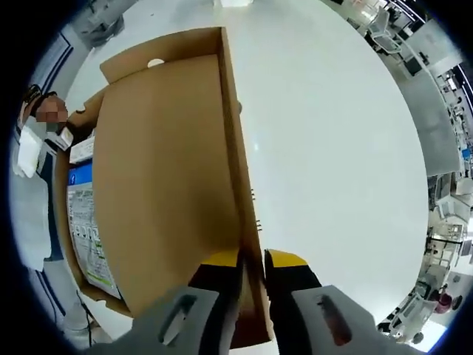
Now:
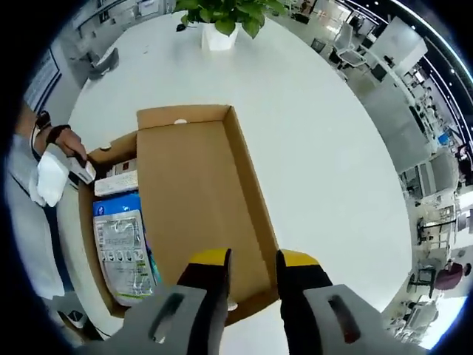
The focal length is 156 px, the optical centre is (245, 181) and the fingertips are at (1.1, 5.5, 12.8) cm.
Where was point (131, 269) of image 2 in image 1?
[92, 249]
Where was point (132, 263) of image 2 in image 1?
[92, 242]
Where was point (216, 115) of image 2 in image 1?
[202, 44]
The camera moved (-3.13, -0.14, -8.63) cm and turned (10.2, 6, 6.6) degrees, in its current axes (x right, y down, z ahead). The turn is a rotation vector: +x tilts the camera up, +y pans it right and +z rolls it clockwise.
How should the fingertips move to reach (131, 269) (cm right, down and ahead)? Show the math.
In image 1: (92, 249)
Lens distortion: too large to triangulate
Depth by eye ≈ 16.1 cm
Right of the camera ≈ -17.4 cm
Down from the camera ≈ 13.5 cm
From the fingertips = (right, down, depth) - fingertips = (-17.4, 13.5, 16.1) - (1.1, 5.5, 12.8) = (-18.5, 8.0, 3.3) cm
Between the fingers? no
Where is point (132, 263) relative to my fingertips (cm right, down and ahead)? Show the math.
In image 1: (92, 242)
Lens distortion: too large to triangulate
Depth by eye ≈ 16.4 cm
Right of the camera ≈ -17.0 cm
Down from the camera ≈ 12.3 cm
From the fingertips = (right, down, depth) - fingertips = (-17.0, 12.3, 16.4) - (1.1, 5.5, 12.8) = (-18.1, 6.8, 3.6) cm
Between the fingers? no
